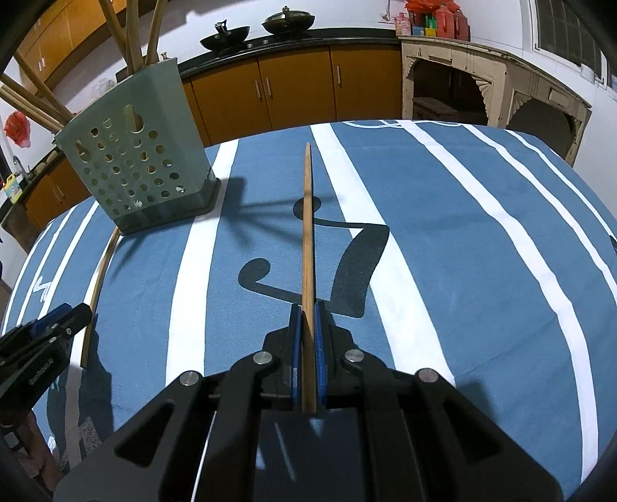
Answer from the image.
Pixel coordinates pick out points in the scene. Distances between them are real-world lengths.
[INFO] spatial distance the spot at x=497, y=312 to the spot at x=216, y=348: 17.3 cm
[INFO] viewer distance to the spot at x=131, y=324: 13.5 cm
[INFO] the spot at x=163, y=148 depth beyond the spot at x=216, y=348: 2.8 cm
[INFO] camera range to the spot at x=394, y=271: 14.2 cm
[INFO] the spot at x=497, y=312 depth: 11.0 cm
